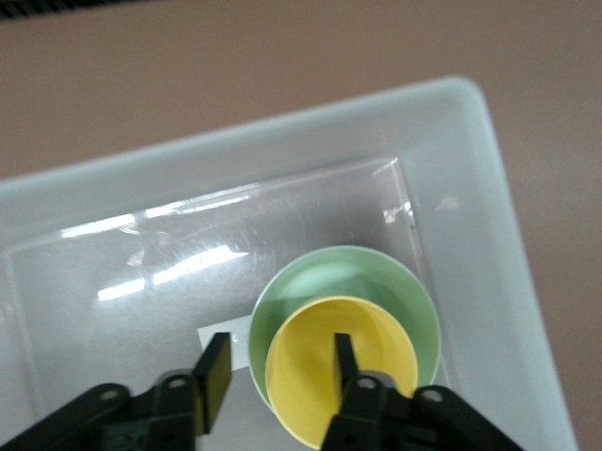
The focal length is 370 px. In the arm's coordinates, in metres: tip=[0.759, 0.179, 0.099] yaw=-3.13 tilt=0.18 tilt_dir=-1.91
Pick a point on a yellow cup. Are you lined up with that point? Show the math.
Yellow cup: pixel (308, 366)
Where the gripper would land: (281, 343)
Gap right in the picture ≈ 0.018 m
Gap up in the picture ≈ -0.021 m
Picture right, in the arm's axes = (cos(yaw), sin(yaw)) = (cos(-3.13), sin(-3.13)) = (-1.000, -0.012)
Picture up, in the arm's axes = (-sin(yaw), cos(yaw)) = (0.012, -1.000)
Move = gap right · picture right + gap up · picture up = 0.018 · (-1.000, -0.012) + (-0.021) · (0.012, -1.000) = (-0.018, 0.021) m
New position = tip + move = (0.759, 0.179) + (-0.018, 0.021) = (0.741, 0.200) m
Length of the move = √((-0.018)² + 0.021²) = 0.028 m
Lined up (within 0.02 m)? 0.028 ≥ 0.02, so no
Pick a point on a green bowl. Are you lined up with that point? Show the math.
Green bowl: pixel (346, 272)
Where the gripper would land: (281, 343)
Gap right in the picture ≈ 0.047 m
Gap up in the picture ≈ 0.037 m
Picture right, in the arm's axes = (cos(yaw), sin(yaw)) = (cos(-3.13), sin(-3.13)) = (-1.000, -0.012)
Picture up, in the arm's axes = (-sin(yaw), cos(yaw)) = (0.012, -1.000)
Move = gap right · picture right + gap up · picture up = 0.047 · (-1.000, -0.012) + 0.037 · (0.012, -1.000) = (-0.047, -0.038) m
New position = tip + move = (0.759, 0.179) + (-0.047, -0.038) = (0.712, 0.141) m
Length of the move = √((-0.047)² + (-0.038)²) = 0.060 m
Lined up (within 0.02 m)? 0.060 ≥ 0.02, so no
